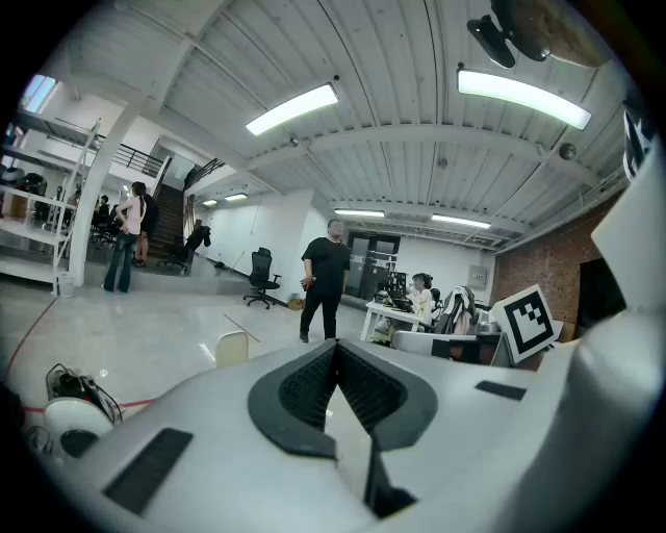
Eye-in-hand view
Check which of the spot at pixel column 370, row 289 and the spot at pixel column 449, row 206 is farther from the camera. The spot at pixel column 370, row 289
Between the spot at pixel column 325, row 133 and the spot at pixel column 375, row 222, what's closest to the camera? The spot at pixel column 325, row 133
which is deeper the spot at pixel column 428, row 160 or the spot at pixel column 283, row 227 The spot at pixel column 283, row 227
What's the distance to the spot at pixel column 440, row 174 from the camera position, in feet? About 6.6 ft
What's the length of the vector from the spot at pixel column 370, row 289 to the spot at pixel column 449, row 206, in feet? About 10.5 ft
